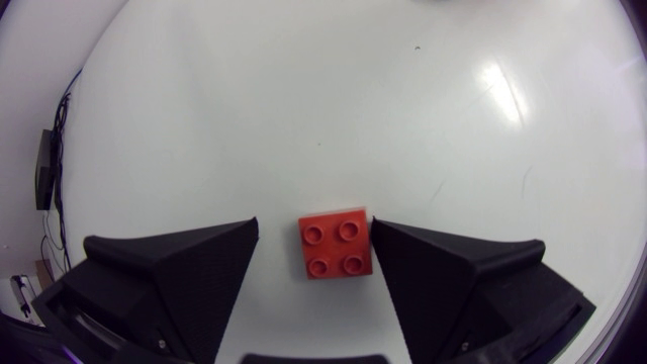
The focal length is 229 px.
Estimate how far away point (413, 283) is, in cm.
6.5
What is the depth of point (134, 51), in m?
0.192
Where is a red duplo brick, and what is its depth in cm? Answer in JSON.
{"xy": [336, 243], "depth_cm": 10.0}
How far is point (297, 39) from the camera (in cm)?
13.5
